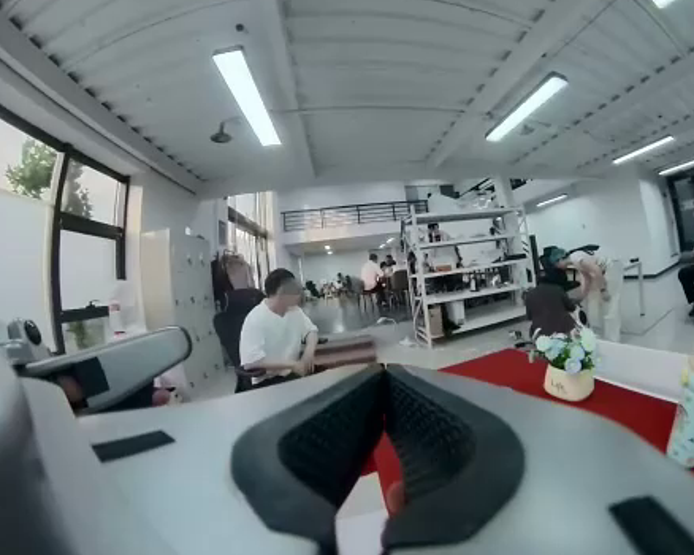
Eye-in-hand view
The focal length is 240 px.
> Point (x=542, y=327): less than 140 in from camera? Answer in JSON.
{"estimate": true}
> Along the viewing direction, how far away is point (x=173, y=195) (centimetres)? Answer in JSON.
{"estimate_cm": 294.7}
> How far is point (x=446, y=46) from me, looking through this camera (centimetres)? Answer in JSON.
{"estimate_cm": 128.2}
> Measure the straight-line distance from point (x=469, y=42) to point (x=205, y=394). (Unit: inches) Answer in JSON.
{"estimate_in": 164.6}
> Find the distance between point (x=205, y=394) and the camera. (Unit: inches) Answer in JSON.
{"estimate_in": 94.6}
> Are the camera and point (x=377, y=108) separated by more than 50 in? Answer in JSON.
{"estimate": true}
